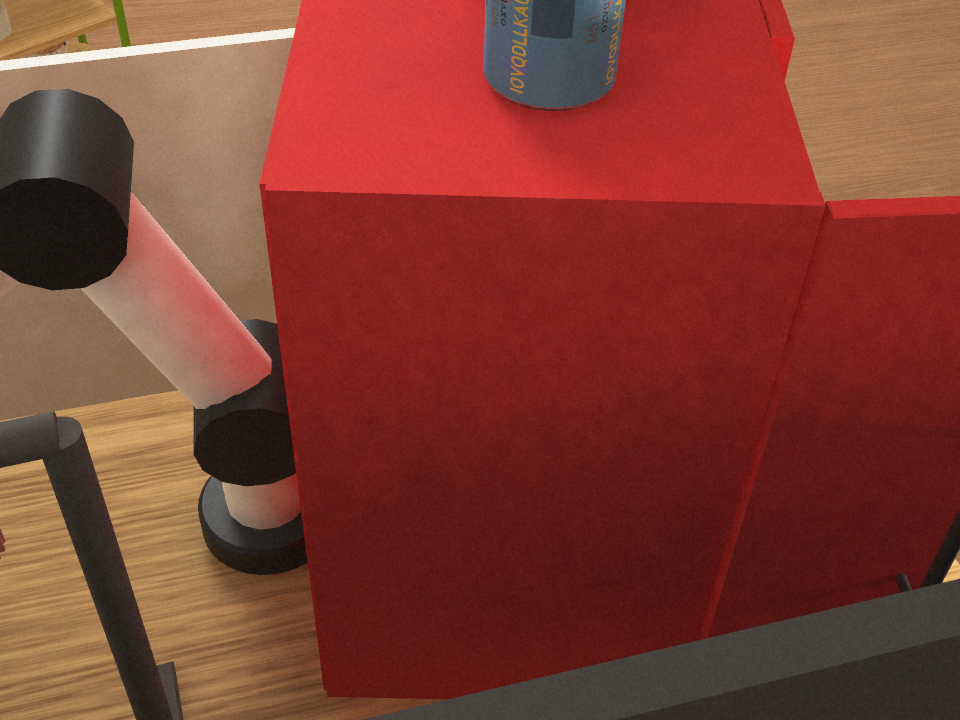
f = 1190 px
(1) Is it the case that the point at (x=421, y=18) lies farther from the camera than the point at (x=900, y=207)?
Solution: Yes
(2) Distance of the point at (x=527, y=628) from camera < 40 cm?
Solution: No
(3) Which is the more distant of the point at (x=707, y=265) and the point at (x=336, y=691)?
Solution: The point at (x=336, y=691)
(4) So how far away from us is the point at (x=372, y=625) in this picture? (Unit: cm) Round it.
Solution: Around 86 cm
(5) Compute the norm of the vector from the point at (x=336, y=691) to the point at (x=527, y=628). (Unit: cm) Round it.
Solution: Around 17 cm
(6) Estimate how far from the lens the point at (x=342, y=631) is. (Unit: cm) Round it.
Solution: Around 87 cm
